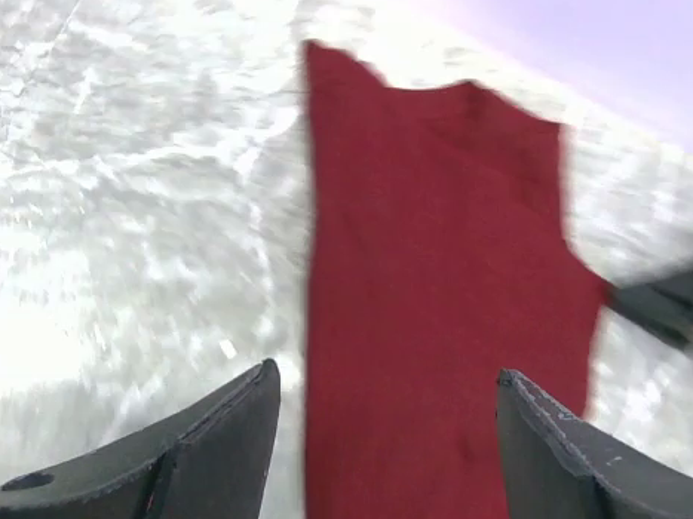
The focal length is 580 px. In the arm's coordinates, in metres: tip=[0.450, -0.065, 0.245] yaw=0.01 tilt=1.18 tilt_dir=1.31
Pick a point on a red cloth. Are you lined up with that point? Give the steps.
Red cloth: at (445, 281)
Spot straight below the gripper: (190, 408)
Error right in the image ≈ 0.170 m
Error up in the image ≈ 0.098 m
Image right, in the arm's axes = (cos(yaw), sin(yaw)) = (cos(0.01), sin(0.01)) = (1.000, 0.010)
Image up, in the arm's axes = (-sin(yaw), cos(yaw)) = (-0.010, 1.000)
Move = error right * image right + error up * image up = 0.170 * (1.000, 0.010) + 0.098 * (-0.010, 1.000) = (0.169, 0.100) m
New position = tip + move = (0.450, -0.065) + (0.169, 0.100) = (0.619, 0.035) m
Distance to move = sqrt(0.169^2 + 0.100^2) = 0.196 m
Lined up (within 0.02 m)? 0.196 >= 0.02, so no
